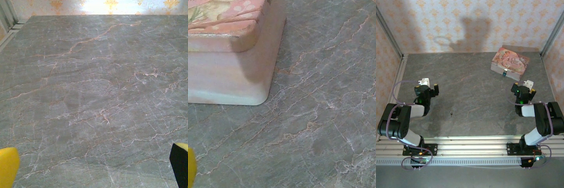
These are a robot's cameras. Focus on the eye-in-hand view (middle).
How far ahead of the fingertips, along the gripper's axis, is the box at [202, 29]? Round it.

Approximately 8 centimeters

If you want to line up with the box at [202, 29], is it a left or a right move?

Left

